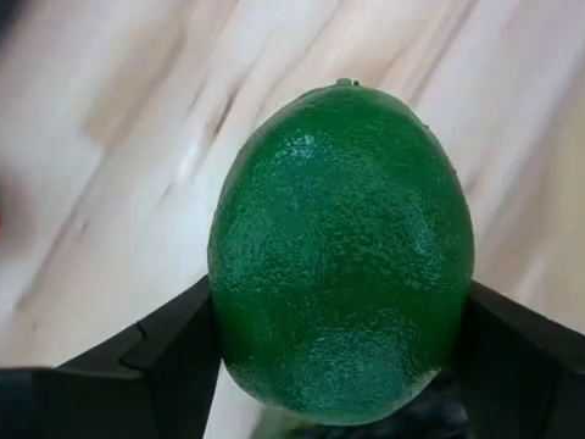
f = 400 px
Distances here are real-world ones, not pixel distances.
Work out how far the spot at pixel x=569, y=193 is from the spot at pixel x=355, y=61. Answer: approx. 0.15 m
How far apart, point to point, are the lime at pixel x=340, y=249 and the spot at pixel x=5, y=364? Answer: approx. 0.26 m
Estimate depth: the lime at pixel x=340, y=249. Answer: approx. 0.08 m
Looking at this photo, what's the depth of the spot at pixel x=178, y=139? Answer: approx. 0.25 m
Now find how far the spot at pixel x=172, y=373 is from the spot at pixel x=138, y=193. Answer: approx. 0.20 m
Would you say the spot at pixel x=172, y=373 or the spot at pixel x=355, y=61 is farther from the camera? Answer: the spot at pixel x=355, y=61
